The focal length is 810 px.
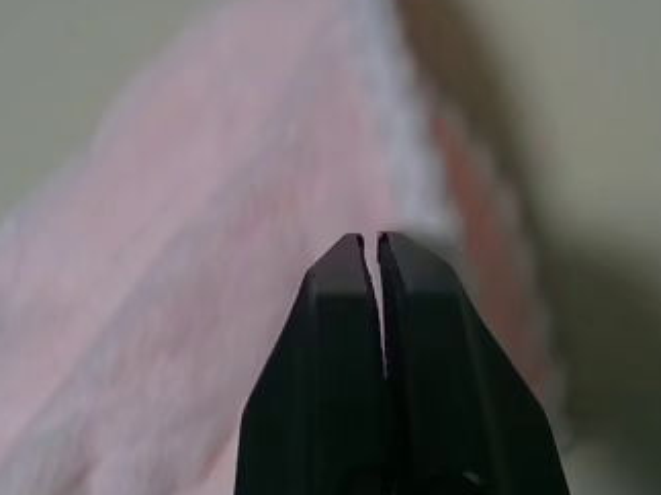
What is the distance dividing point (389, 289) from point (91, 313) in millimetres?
120

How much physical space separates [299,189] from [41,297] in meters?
0.098

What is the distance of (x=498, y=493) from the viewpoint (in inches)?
3.15

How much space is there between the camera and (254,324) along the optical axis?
0.169m

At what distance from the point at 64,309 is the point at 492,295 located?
4.88 inches

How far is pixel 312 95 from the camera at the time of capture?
17.0 cm

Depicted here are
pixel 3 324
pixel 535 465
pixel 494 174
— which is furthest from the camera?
pixel 3 324

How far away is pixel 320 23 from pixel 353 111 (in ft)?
0.083

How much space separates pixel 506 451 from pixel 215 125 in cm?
12.3

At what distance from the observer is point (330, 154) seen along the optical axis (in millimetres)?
163

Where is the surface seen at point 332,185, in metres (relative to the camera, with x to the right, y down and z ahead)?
(0.000, -0.013, 0.161)

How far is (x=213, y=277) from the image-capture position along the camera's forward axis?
6.89 inches

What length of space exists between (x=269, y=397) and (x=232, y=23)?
0.119 metres

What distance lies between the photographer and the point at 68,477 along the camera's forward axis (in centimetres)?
19.3

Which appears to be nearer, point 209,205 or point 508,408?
point 508,408

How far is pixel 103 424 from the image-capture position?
0.186 metres

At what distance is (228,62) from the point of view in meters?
0.188

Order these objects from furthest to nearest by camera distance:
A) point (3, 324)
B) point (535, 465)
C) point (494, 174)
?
1. point (3, 324)
2. point (494, 174)
3. point (535, 465)

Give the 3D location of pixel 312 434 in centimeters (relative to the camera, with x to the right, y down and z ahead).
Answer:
(-0.2, 2.0, 8.6)

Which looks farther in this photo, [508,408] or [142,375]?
[142,375]

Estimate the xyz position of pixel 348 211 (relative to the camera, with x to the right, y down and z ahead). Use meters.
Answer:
(0.003, -0.007, 0.157)

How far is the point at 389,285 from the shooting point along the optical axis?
113 mm

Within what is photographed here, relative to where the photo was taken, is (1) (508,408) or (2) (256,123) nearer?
(1) (508,408)
